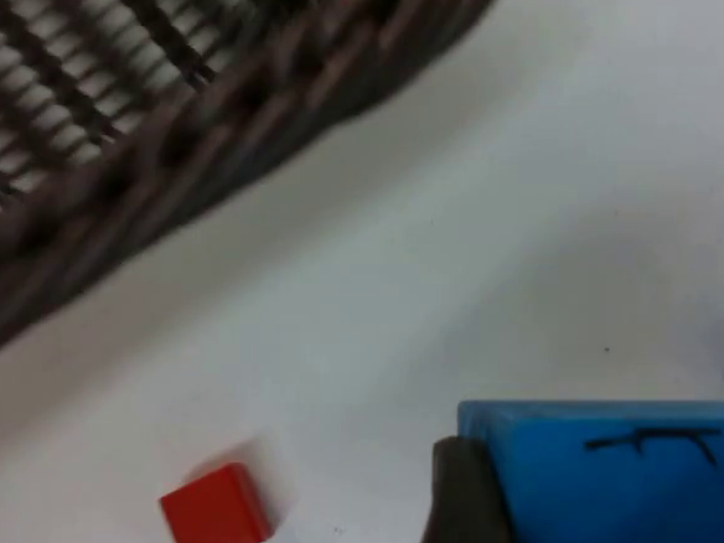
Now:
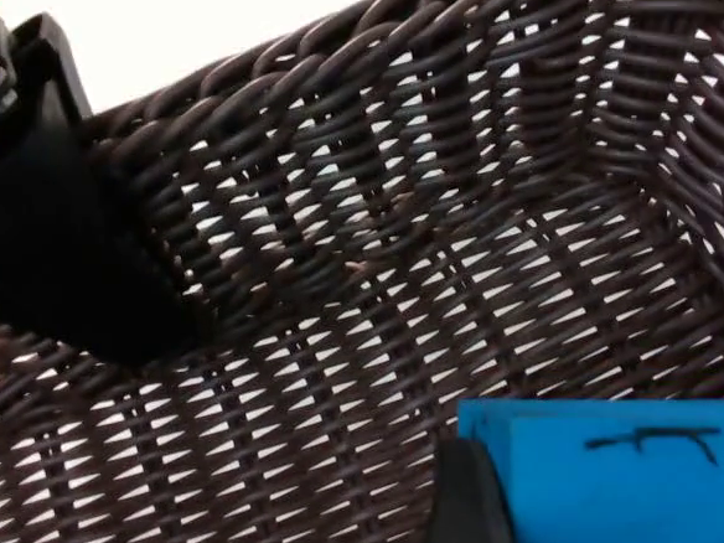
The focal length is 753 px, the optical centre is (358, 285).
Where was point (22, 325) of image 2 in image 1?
out of view
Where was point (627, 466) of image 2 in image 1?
moved
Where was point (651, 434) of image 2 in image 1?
on the gripper
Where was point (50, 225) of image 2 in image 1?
out of view
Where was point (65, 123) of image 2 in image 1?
out of view
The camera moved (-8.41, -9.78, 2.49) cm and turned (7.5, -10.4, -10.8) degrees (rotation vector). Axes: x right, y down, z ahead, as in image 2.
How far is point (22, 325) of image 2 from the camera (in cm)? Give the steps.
Match in image 1: out of view, so can't triangulate
Depth by eye ≈ 17.1 cm
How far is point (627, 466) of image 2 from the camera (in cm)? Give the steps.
Match in image 1: it moved, so can't triangulate
Depth by eye ≈ 9.5 cm
